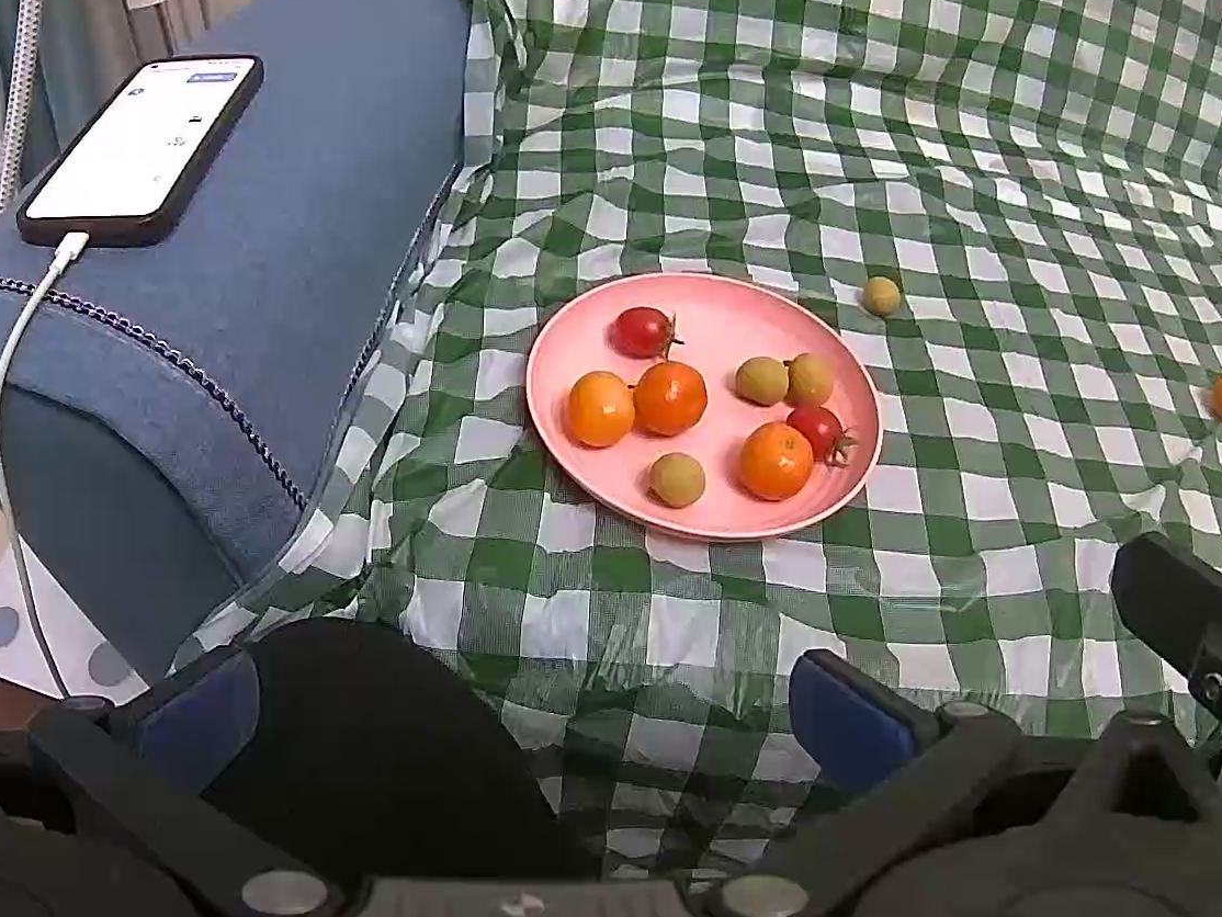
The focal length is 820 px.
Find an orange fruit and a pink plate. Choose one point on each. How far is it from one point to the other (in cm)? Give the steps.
Orange fruit: pixel (778, 454), depth ~ 40.4 cm
Pink plate: pixel (728, 320), depth ~ 50.0 cm
Gap across the image ~ 8.5 cm
Depth gap = 50.0 - 40.4 = 9.6 cm
Total distance = sqrt(gap across the image**2 + depth gap**2) = sqrt(8.5**2 + 9.6**2) = 12.8 cm
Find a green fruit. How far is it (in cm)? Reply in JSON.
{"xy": [759, 381], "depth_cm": 45.3}
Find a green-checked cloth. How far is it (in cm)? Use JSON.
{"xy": [954, 9], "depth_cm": 62.3}
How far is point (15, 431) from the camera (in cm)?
28.1
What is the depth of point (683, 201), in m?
0.598
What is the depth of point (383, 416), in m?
0.421
